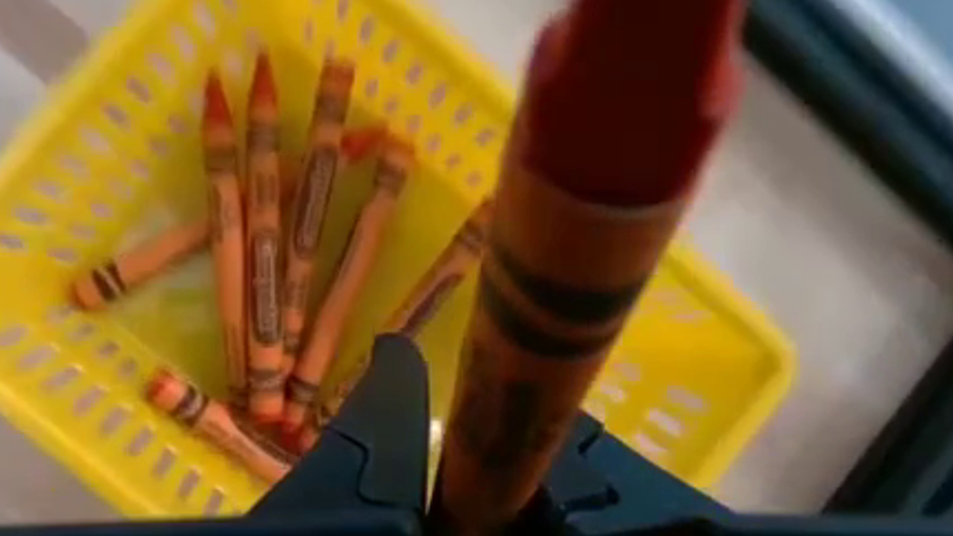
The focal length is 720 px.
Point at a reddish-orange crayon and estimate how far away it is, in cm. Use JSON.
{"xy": [632, 74], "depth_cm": 3.7}
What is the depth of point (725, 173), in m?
0.213
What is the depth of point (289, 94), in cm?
19.3
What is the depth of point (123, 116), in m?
0.153
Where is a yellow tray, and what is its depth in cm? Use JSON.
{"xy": [91, 182], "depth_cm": 16.2}
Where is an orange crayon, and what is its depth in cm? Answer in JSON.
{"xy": [397, 151], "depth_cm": 18.9}
